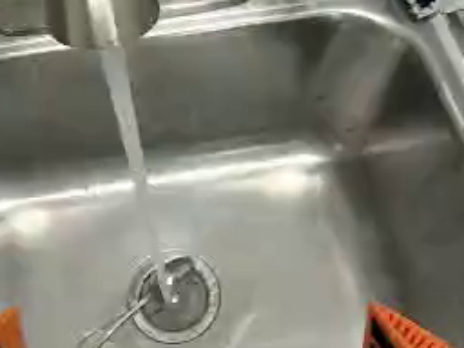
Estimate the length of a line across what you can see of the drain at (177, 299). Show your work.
True span ≈ 10.0 cm
Edge pixels: (140, 310), (218, 289)
Apparent span = √((218 − 140)² + (310 − 289)²) = 81 px
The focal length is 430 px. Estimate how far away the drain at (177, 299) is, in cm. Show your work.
Depth = focal length × true span ÷ apparent span = 430 × 10.0 ÷ 81 = 53.1 cm
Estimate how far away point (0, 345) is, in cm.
16.4
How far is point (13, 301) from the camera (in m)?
0.52
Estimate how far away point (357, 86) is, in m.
0.48
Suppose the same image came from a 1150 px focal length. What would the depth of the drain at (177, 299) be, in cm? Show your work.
Depth = focal length × true span ÷ apparent span = 1150 × 10.0 ÷ 81 = 142.0 cm
